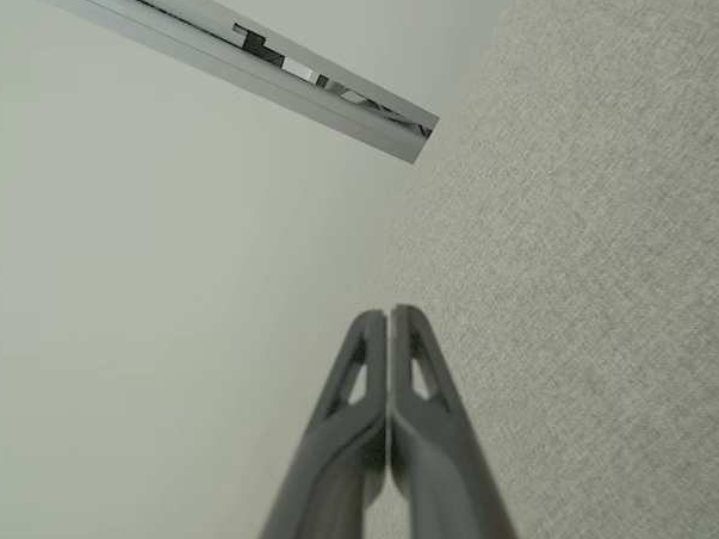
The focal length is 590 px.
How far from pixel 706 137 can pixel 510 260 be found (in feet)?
0.281

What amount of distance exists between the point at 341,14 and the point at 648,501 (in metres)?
0.596

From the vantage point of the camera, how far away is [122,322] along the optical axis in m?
0.776

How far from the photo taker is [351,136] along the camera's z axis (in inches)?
27.56

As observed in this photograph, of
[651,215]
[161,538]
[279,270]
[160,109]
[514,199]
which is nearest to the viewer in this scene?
[651,215]

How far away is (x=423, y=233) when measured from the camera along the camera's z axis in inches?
12.95

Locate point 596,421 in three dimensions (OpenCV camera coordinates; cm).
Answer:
(6.9, 4.4, 16.7)

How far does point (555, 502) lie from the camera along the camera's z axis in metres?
0.170

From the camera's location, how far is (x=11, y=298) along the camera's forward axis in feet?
2.428

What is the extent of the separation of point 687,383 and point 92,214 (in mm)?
690

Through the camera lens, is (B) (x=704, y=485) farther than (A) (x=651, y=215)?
No

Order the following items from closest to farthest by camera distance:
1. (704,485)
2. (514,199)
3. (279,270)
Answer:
(704,485) < (514,199) < (279,270)

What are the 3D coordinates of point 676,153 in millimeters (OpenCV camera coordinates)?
(98, -36, 177)

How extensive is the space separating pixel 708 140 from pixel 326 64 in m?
0.540

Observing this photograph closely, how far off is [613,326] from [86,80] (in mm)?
624

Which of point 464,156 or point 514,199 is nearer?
point 514,199

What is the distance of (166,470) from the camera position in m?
0.907

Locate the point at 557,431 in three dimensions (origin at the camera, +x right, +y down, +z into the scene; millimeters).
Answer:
(61, 50, 179)

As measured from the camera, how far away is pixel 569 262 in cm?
20.2

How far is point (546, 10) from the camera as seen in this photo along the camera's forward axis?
300 millimetres

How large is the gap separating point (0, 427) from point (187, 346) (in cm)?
29.3

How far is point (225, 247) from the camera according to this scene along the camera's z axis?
74.4cm

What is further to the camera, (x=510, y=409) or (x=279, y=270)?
(x=279, y=270)
